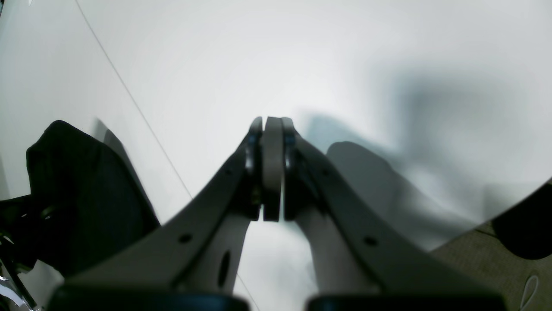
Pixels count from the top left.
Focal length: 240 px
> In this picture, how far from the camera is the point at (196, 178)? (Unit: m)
0.222
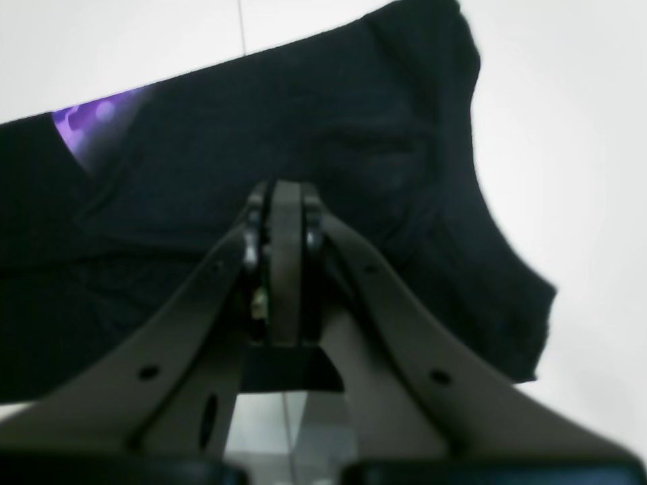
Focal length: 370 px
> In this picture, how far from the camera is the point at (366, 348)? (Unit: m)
0.075
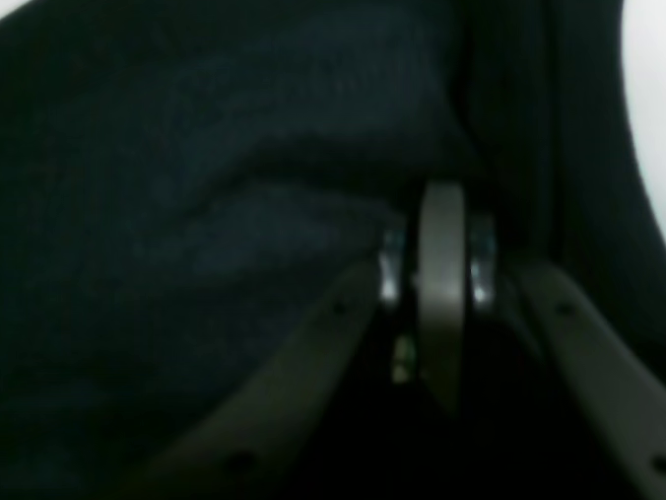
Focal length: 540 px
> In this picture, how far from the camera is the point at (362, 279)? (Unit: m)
0.094
